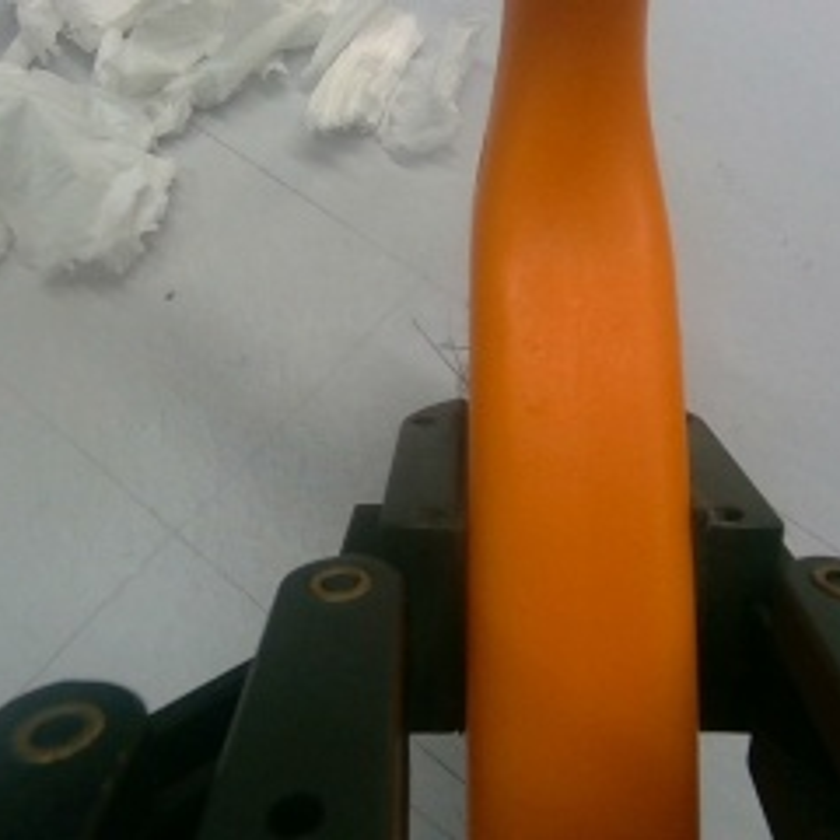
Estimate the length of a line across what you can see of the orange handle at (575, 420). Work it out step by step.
Actual span ≈ 2.2 cm
Edges: (470, 420), (684, 420)
Apparent span = 684 - 470 = 214 px
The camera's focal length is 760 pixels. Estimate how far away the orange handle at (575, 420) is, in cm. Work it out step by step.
Depth = focal length · actual span / apparent span = 760 · 2.2 / 214 = 7.8 cm
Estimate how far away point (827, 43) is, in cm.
25.5
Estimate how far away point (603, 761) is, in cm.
7.0
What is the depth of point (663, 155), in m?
0.23
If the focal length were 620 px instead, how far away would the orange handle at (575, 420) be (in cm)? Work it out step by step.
Depth = focal length · actual span / apparent span = 620 · 2.2 / 214 = 6.4 cm
